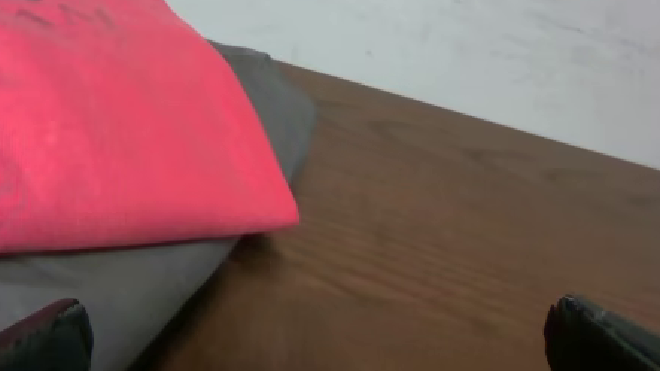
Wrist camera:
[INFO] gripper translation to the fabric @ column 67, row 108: 4.1in left, 0.0in up and 4.5in forward
